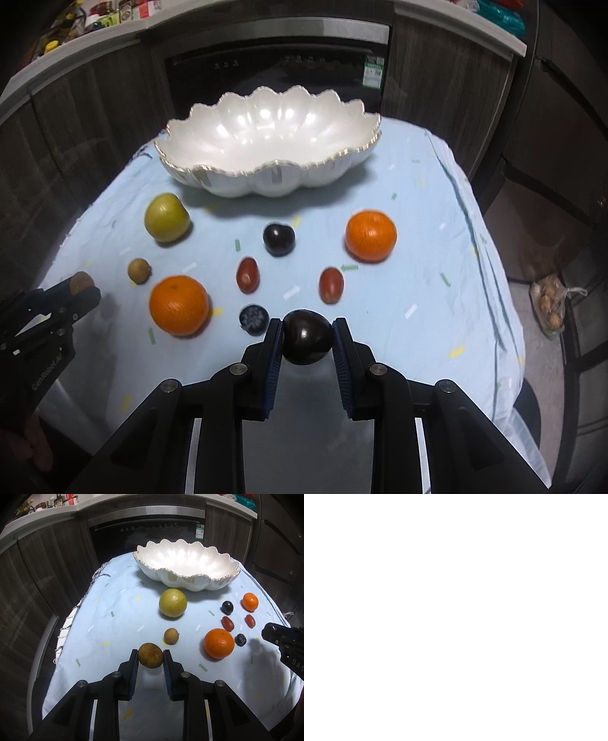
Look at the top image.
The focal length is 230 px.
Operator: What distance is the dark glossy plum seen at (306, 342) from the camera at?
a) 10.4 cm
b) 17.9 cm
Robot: a
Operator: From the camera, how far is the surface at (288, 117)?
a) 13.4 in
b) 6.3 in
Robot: a
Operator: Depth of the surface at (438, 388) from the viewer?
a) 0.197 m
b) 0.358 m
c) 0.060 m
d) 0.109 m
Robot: c
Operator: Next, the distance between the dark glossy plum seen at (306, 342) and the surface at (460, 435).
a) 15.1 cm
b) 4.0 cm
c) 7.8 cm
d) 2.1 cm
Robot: c
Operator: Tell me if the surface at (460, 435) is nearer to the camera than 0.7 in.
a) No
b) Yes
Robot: a
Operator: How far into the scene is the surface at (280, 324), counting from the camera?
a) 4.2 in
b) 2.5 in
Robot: a
